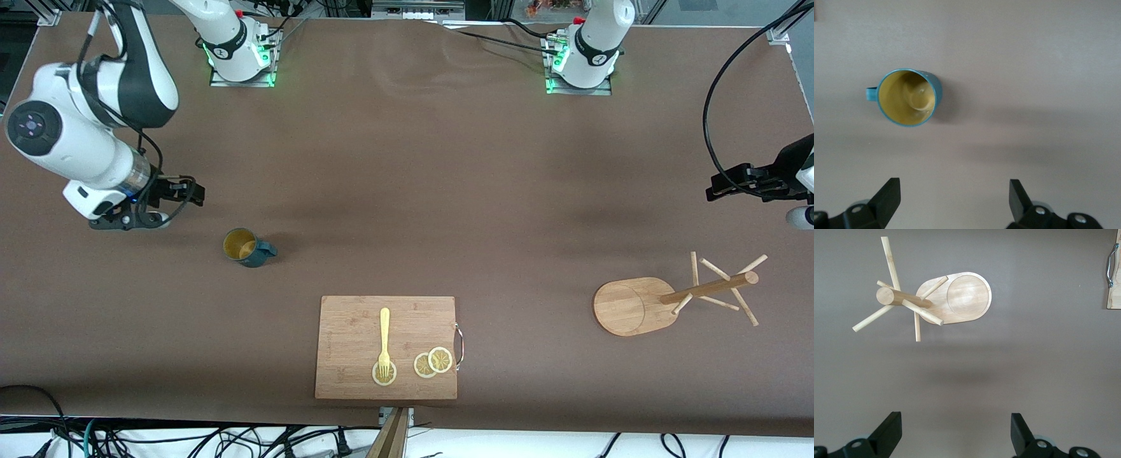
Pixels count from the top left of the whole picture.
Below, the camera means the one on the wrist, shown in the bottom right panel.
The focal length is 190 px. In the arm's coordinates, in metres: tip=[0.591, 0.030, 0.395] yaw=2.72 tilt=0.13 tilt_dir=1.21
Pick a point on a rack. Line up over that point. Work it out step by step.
Rack: pixel (933, 301)
Going straight down, the gripper lands at: (964, 338)
Gap right in the picture ≈ -0.084 m
Gap up in the picture ≈ 0.110 m
Picture right, in the arm's axes = (cos(yaw), sin(yaw)) = (cos(2.72), sin(2.72)) = (-0.912, 0.409)
Picture up, in the arm's axes = (-sin(yaw), cos(yaw)) = (-0.409, -0.912)
Move = gap right · picture right + gap up · picture up = -0.084 · (-0.912, 0.409) + 0.110 · (-0.409, -0.912) = (0.032, -0.135) m
New position = tip + move = (0.591, 0.030) + (0.032, -0.135) = (0.623, -0.105) m
Distance to move = √(0.032² + (-0.135)²) = 0.139 m
Lined up before moving (within 0.02 m)? 0.139 ≥ 0.02, so no
